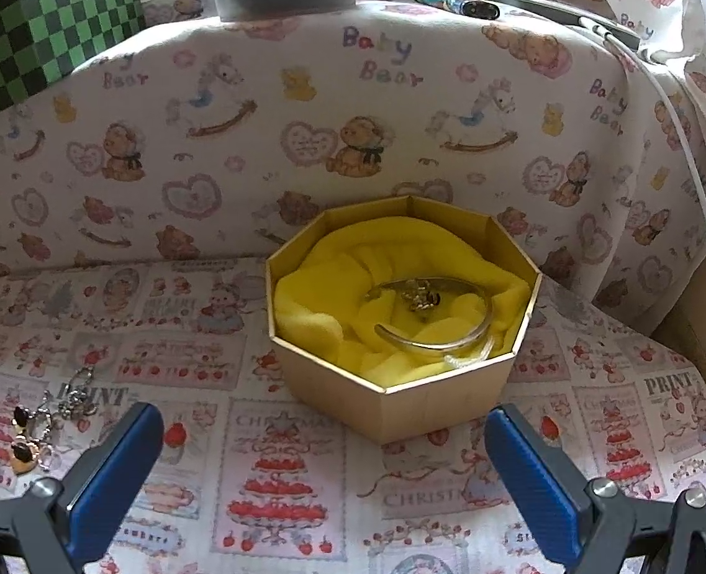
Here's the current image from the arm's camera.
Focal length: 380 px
> Point to an octagonal box, then give the depth in millimetres. Not visible? Then just say "N/A".
<390, 393>, 119 mm
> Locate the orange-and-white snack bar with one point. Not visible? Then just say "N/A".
N/A
